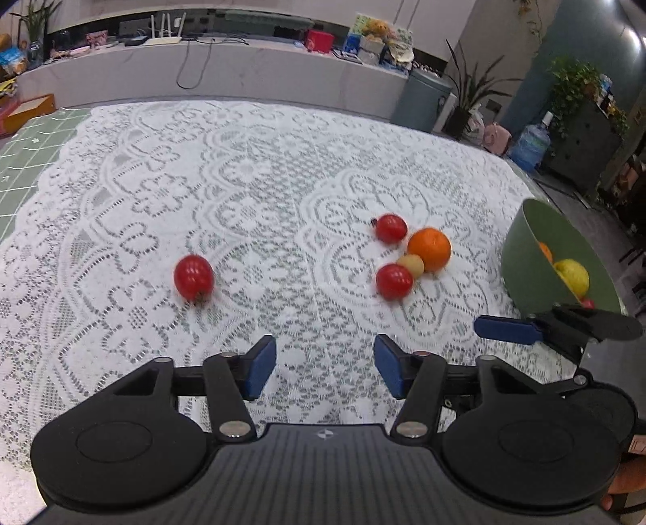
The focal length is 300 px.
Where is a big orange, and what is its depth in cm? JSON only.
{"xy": [427, 243], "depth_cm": 27.0}
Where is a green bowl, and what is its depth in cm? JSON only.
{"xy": [532, 281], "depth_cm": 25.3}
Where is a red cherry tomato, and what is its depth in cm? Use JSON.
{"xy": [194, 272], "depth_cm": 19.6}
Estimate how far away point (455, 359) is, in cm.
23.3
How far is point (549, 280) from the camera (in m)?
0.23
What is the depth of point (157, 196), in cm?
26.4
